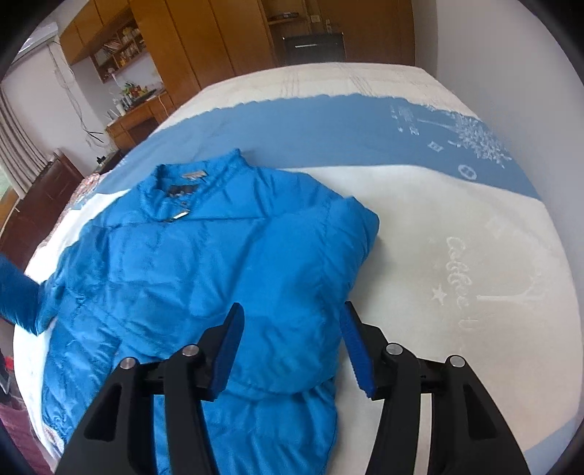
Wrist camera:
sensor-to-jacket at x=204, y=263 distance:
19.8 centimetres
sensor-to-bed at x=456, y=219 distance:
19.2 centimetres
sensor-to-surface at x=232, y=189 distance:
24.7 centimetres
sensor-to-surface at x=356, y=240 distance:
15.8 centimetres
sensor-to-surface at x=319, y=67 distance:
62.5 centimetres
sensor-to-surface at x=406, y=204 distance:
21.5 centimetres
